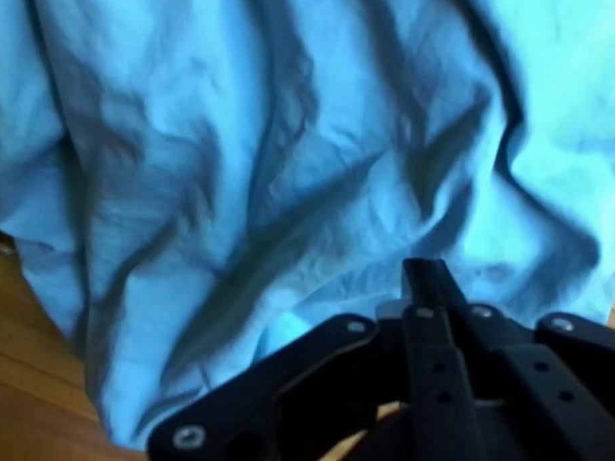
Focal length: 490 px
So how far away from us is the point at (118, 289) in this picture (cm)?
=> Roughly 26.8 centimeters.
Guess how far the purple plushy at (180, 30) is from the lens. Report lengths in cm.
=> I don't see any purple plushy in this image.
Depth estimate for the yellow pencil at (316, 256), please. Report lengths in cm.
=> This photo doesn't show any yellow pencil.
between the point at (74, 293) and the blue cloth at (309, 176) which is further from camera
=> The point at (74, 293).
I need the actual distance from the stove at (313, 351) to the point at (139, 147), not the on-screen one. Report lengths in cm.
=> This image doesn't seem to have a stove in it.
When you look at this picture and think about how far things are from the camera, which would you say is nearer, the point at (219, 349) or the point at (81, 323)?
=> The point at (219, 349).
